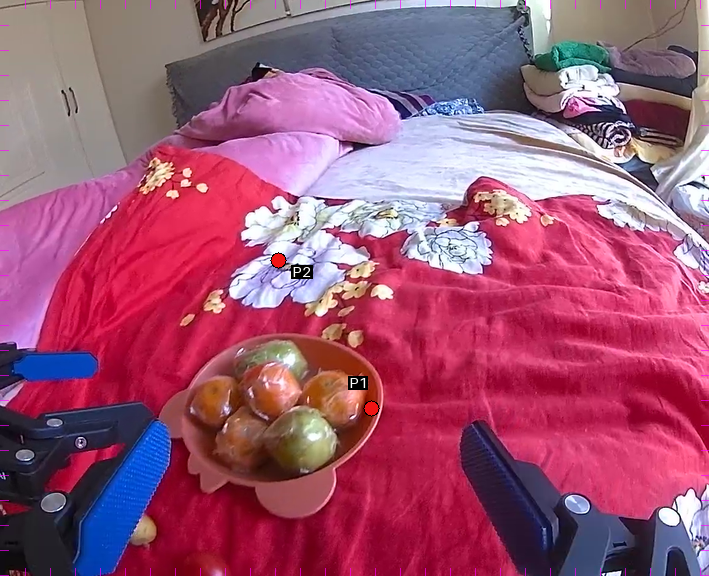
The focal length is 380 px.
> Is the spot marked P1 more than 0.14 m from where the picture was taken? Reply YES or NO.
YES.
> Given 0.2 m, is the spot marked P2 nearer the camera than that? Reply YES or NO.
NO.
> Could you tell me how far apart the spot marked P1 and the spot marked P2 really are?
0.273 m.
